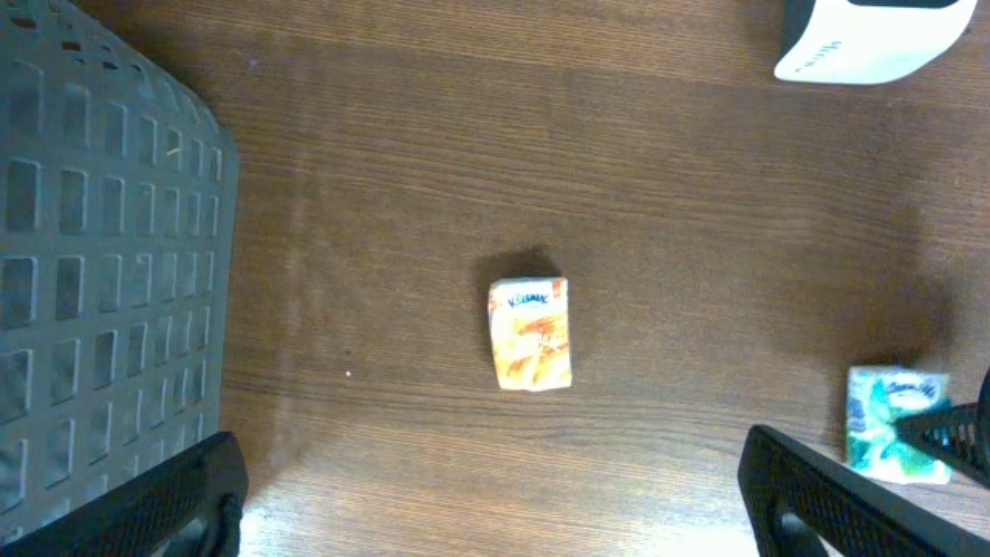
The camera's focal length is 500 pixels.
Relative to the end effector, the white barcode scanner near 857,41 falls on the right.
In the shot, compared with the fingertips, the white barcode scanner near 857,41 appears higher.
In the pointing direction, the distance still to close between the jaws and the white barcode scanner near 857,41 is 26.6 cm.
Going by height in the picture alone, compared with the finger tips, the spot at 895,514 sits lower.
